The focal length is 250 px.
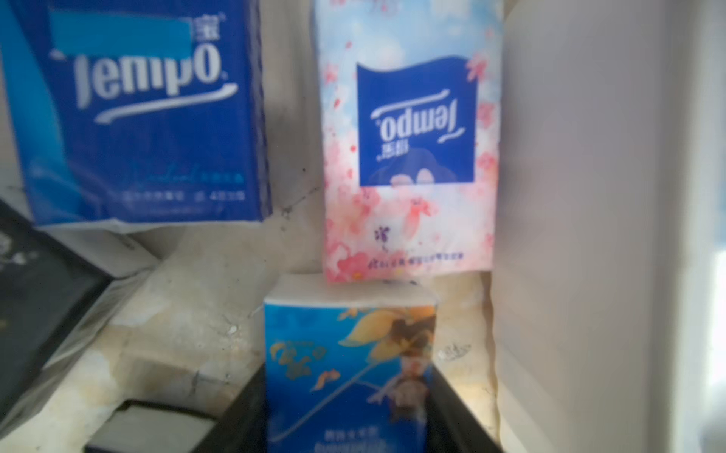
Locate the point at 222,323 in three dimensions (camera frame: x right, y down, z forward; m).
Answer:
(-0.048, 0.034, 0.095)

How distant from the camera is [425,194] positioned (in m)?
0.07

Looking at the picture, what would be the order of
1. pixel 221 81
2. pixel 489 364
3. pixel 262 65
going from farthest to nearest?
1. pixel 489 364
2. pixel 262 65
3. pixel 221 81

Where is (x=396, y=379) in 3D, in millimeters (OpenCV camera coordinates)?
(13, 40, 72)

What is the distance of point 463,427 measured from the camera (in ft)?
0.20

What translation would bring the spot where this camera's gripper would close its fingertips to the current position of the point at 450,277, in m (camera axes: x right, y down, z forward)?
(0.041, -0.031, 0.011)

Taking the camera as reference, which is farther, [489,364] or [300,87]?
[489,364]

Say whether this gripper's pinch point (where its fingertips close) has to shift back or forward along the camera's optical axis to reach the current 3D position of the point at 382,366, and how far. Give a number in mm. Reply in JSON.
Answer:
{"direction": "back", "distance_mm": 25}

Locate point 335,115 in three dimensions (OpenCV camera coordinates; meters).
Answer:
(-0.004, -0.027, 0.064)

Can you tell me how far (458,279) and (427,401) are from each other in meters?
0.05

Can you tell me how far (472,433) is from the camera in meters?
0.06

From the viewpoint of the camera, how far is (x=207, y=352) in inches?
3.75

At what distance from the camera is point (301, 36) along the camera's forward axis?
85 mm

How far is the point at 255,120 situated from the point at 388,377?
0.246 feet

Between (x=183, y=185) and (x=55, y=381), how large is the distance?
0.08 meters

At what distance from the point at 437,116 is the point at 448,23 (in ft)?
0.07

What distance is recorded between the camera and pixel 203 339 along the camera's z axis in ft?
0.31

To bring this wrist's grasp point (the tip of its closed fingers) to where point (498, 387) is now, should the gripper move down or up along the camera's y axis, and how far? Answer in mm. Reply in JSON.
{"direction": "down", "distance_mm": 18}

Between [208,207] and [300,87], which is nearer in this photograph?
[208,207]

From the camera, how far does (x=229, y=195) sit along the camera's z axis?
0.207 feet

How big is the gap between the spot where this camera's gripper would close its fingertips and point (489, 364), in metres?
0.06

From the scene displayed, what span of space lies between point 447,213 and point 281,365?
0.06m

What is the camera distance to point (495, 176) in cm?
7.3

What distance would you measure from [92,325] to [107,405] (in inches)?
1.50

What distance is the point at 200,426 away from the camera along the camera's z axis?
8.9 cm

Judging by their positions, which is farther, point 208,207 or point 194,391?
point 194,391

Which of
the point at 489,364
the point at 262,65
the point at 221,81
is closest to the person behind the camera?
the point at 221,81
